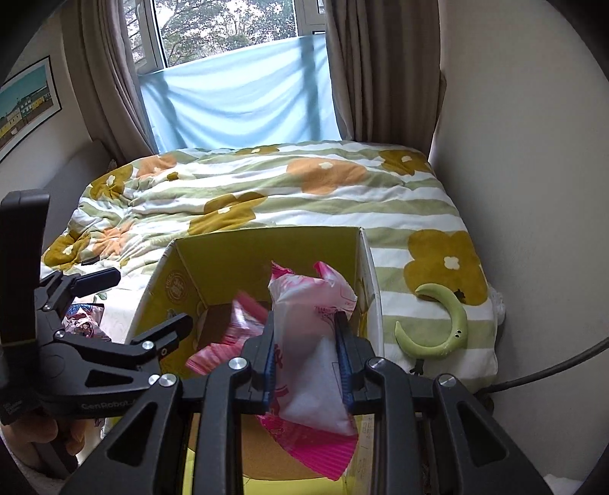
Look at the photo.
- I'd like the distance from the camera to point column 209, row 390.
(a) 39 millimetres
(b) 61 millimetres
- b
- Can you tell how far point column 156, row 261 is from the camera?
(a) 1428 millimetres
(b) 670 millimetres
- b
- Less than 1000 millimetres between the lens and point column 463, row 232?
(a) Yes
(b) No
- a
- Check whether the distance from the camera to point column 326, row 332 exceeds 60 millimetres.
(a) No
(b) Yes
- b
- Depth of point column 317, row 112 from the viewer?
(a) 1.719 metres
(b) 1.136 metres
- b
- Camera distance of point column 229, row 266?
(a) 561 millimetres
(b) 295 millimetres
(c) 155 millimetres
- b
